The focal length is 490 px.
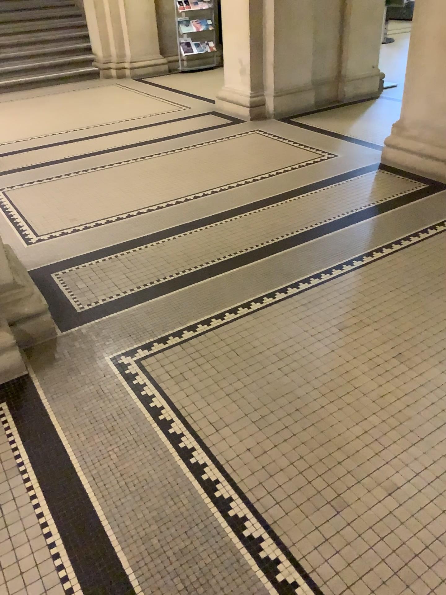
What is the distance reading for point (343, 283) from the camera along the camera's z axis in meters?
2.64

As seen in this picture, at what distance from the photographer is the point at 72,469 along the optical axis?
1.70m

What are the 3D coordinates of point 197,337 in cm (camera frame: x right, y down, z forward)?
(-11, 21, 230)

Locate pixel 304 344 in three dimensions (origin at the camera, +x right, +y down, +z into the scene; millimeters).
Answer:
(371, 238, 2223)

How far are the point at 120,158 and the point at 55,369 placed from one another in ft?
9.95

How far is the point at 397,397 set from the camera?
1.90 meters

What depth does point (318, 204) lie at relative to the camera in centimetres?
356

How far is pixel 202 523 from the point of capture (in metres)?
1.51

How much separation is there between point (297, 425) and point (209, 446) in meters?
0.33

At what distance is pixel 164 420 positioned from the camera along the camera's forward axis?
73.7 inches

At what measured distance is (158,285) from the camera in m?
2.70

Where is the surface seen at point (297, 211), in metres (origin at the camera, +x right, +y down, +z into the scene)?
(0.53, -0.56, 3.47)

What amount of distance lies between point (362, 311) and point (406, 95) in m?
2.30

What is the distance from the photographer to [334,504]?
1.54 m

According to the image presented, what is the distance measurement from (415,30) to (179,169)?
6.94 feet

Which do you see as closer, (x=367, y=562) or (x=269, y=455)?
(x=367, y=562)

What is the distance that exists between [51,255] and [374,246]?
199cm

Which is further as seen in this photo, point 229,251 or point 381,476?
point 229,251

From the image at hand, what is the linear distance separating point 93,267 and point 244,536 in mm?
1891

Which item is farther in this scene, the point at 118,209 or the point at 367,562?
the point at 118,209

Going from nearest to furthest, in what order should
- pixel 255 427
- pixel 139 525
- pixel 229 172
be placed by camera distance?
pixel 139 525
pixel 255 427
pixel 229 172

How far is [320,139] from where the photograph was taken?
16.2 ft

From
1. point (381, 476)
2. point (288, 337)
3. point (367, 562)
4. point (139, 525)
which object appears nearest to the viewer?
point (367, 562)
